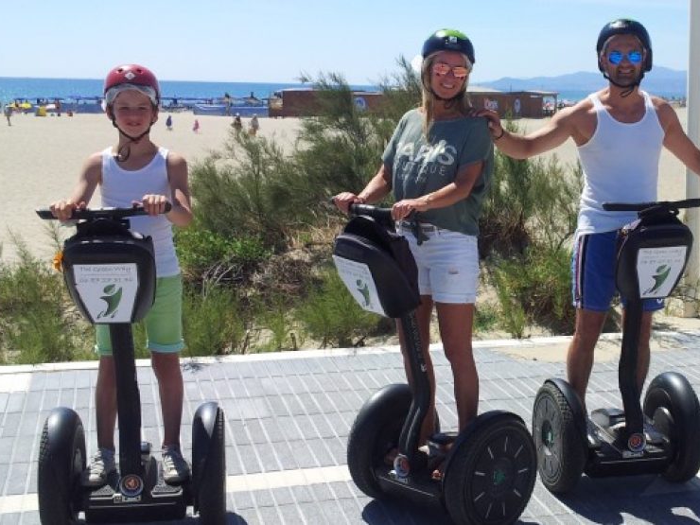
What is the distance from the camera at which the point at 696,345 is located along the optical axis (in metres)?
6.42

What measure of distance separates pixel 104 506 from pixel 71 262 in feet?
3.21

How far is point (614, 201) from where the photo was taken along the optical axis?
13.3 feet

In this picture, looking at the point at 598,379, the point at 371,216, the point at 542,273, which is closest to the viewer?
the point at 371,216

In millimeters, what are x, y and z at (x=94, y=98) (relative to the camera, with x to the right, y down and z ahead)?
(-22127, -14153, 79038)

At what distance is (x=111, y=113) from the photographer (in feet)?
12.0

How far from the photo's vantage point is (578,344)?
13.9 ft

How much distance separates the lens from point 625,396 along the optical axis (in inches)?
157

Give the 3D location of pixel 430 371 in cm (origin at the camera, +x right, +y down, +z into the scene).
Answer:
(34, 46, 384)

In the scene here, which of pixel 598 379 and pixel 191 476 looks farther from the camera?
pixel 598 379

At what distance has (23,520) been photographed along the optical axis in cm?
385

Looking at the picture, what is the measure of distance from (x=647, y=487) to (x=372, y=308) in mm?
1671

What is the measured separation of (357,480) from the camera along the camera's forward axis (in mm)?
3969

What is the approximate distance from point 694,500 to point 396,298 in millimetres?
1736

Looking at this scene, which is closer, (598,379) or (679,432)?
(679,432)

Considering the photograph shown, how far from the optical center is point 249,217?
9868mm

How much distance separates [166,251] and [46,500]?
107 cm

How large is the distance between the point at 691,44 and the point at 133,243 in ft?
17.3

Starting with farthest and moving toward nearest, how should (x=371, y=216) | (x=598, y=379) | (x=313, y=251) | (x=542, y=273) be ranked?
(x=313, y=251) > (x=542, y=273) > (x=598, y=379) > (x=371, y=216)

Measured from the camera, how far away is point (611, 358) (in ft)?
20.1

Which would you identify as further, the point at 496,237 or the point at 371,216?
the point at 496,237

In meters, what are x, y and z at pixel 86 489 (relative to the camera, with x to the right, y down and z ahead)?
(-1.05, 0.90, 3.64)

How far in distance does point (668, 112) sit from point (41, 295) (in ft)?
18.9
